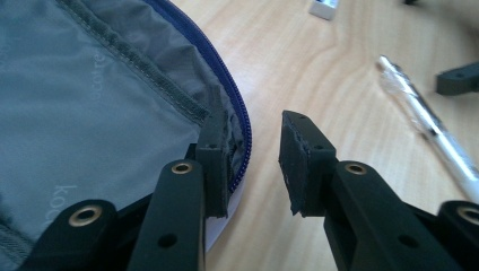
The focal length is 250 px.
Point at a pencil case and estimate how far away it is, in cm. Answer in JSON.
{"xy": [116, 81], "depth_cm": 13.2}
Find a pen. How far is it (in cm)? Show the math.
Location: (397, 84)
Edges: (424, 133), (440, 121)
Apparent size = √((440 - 424)² + (133 - 121)²) = 20 px
Physical size ≈ 1.2 cm
Depth = focal length · physical size / apparent size = 250 · 1.2 / 20 = 15.0 cm
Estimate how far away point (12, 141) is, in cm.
10.5
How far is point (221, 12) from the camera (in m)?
0.17
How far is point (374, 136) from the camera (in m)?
0.15
